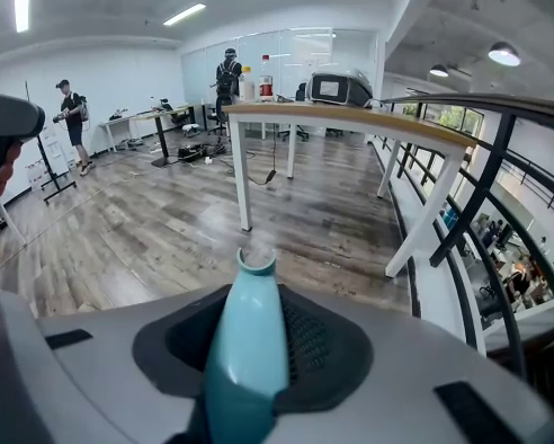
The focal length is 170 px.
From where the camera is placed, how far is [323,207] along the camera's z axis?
1397 mm

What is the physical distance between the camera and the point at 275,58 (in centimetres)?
283.1

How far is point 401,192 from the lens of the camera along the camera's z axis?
1508 millimetres

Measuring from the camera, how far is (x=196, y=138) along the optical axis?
3410 mm

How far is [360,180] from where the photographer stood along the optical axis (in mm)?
1829

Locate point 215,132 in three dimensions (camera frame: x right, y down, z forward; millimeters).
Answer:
(-1570, -2320, 3846)

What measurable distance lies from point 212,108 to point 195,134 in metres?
0.838

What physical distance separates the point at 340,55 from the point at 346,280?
4651mm

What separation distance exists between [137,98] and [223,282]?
5.334m

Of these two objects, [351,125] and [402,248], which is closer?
[351,125]

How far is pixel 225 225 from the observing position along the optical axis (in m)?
1.168

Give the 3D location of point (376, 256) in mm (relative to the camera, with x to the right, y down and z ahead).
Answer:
(628, 224, 1012)

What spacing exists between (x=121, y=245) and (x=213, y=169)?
1349mm

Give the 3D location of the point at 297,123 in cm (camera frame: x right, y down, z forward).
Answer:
(8.9, -38.2, 59.9)

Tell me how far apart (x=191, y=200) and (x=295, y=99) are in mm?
3133

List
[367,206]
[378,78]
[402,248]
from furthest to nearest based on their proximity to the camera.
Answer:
[378,78]
[367,206]
[402,248]

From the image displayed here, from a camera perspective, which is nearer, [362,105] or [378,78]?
[362,105]

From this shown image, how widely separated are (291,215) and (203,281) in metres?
0.769

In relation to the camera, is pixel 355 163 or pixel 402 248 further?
pixel 355 163

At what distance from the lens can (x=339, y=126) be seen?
0.550 meters

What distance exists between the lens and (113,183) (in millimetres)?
1626

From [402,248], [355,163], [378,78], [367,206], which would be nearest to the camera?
[402,248]

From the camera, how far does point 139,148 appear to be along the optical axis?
9.655ft
